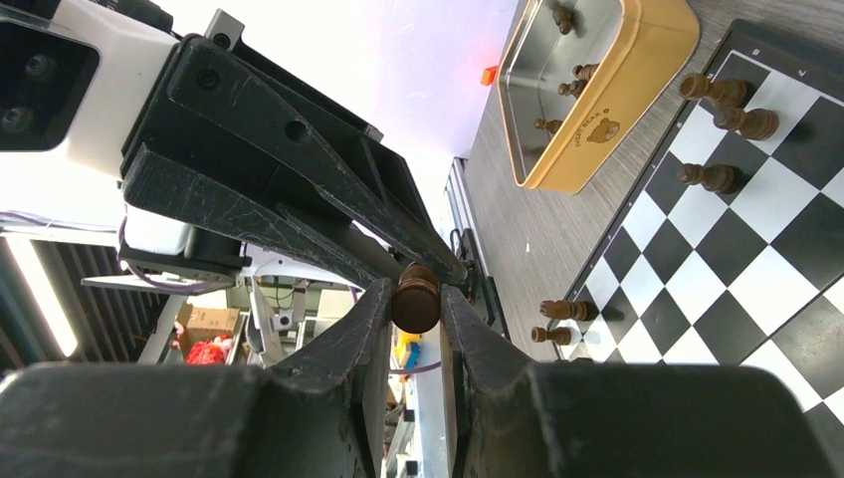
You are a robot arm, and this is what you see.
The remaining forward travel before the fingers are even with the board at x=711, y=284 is 52 mm.
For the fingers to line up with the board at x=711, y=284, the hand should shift 164 mm right.
